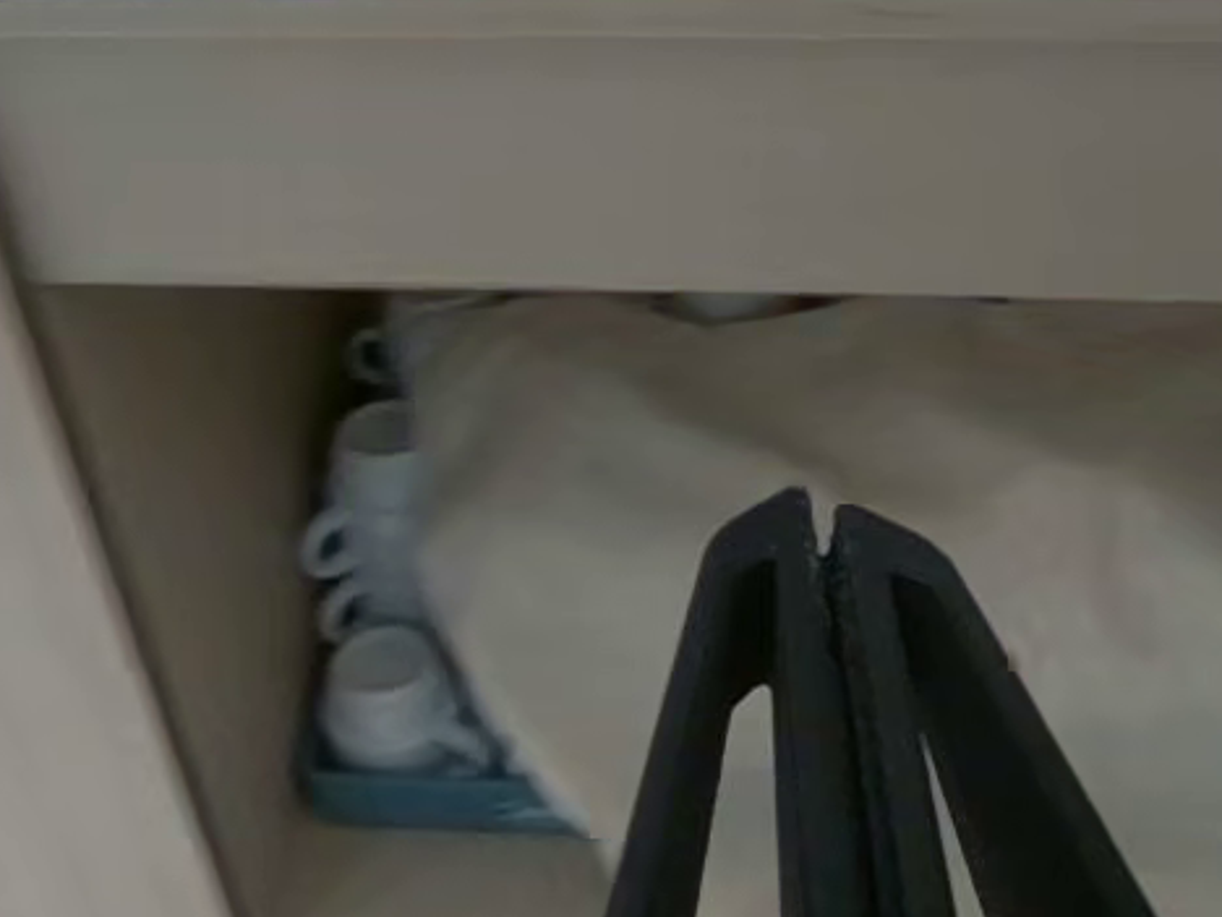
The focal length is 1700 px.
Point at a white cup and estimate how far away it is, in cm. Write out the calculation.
Position in the image: (390, 709)
Opposite edges: (407, 628), (407, 772)
Size in the image = 772 - 628 = 144 px
Real size ≈ 7.5 cm
Distance from the camera = focal length · real size / size in the image = 1700 · 7.5 / 144 = 88.5 cm
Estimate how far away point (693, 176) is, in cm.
53.7
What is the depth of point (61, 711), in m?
0.721
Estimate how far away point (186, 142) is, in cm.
54.7
